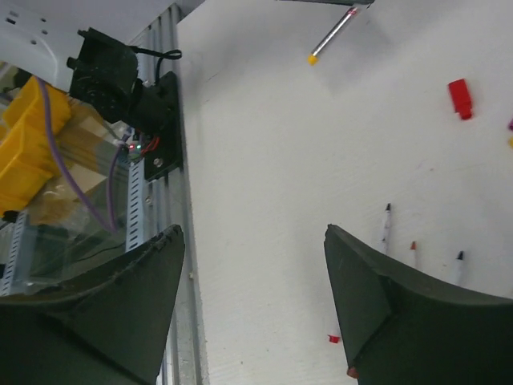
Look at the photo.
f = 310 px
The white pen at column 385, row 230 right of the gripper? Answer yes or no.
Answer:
Yes.
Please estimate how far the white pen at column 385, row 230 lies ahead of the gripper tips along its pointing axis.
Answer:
57 millimetres.
